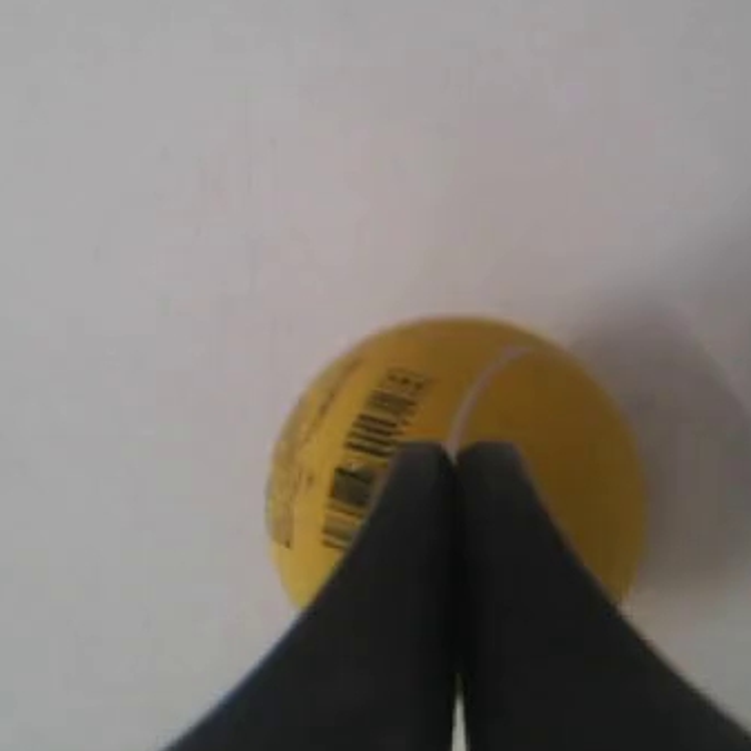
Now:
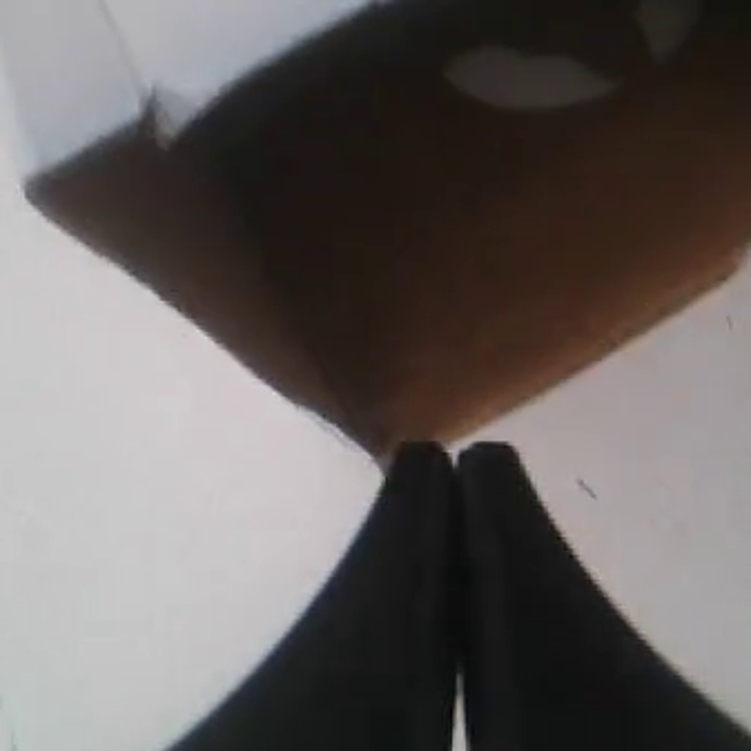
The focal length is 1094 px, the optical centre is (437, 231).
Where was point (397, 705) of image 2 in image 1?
on the gripper
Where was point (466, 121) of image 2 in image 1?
out of view
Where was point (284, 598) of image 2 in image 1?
out of view
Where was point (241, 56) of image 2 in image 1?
out of view
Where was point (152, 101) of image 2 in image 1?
out of view
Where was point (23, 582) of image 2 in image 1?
out of view
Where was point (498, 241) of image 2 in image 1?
out of view
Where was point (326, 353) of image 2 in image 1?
out of view
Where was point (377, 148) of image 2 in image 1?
out of view
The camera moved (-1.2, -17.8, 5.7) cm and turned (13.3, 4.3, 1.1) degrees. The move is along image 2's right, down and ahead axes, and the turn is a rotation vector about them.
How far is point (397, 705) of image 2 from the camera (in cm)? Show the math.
In image 1: it moves with the camera, so can't triangulate
Estimated depth ≈ 7.0 cm
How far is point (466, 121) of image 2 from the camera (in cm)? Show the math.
In image 1: out of view, so can't triangulate
Estimated depth ≈ 32.5 cm
